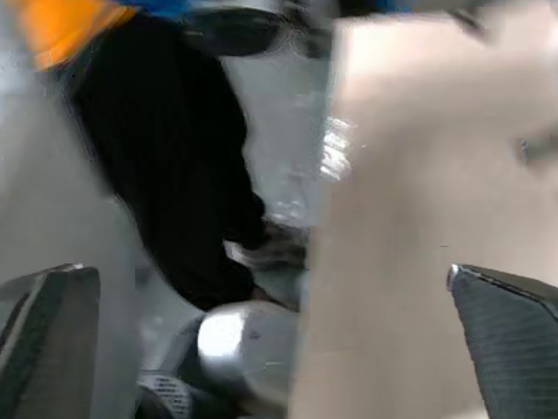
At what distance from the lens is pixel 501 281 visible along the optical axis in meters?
0.09

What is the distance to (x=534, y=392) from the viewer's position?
7.9 cm

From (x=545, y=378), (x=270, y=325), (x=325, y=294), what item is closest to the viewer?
(x=545, y=378)

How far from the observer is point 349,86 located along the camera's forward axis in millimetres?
419

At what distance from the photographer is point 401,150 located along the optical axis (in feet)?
1.14

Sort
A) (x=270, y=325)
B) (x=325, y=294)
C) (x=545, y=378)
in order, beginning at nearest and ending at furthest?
(x=545, y=378), (x=325, y=294), (x=270, y=325)

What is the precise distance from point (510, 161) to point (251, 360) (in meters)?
0.23

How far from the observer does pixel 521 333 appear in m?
0.08

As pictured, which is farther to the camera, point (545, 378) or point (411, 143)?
point (411, 143)

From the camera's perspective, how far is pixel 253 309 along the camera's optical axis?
18.01 inches

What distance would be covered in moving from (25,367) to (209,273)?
2.622ft

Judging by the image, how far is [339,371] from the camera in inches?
9.83

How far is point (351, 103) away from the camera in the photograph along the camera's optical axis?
40.2 centimetres

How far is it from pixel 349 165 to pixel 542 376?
0.28 metres

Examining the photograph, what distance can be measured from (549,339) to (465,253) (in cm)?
21.3

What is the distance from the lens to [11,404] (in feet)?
0.18

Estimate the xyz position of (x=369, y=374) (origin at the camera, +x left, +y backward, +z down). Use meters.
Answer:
(-0.040, -0.245, 0.075)

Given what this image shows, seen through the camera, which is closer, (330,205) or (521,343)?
(521,343)

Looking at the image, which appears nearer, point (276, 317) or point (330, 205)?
point (330, 205)

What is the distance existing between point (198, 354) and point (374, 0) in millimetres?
306

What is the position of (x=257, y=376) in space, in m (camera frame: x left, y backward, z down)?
(0.018, -0.412, 0.130)

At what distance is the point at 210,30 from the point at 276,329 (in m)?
0.24

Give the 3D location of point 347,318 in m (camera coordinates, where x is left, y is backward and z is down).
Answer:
(-0.033, -0.270, 0.055)
